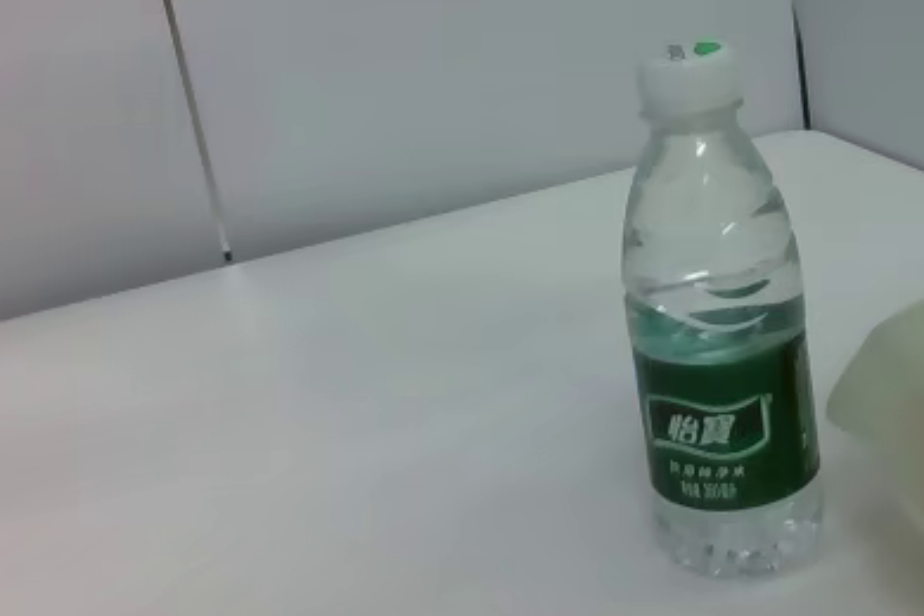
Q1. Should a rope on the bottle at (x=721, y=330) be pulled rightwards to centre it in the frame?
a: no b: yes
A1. a

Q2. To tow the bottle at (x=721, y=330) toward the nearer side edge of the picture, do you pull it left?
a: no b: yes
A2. a

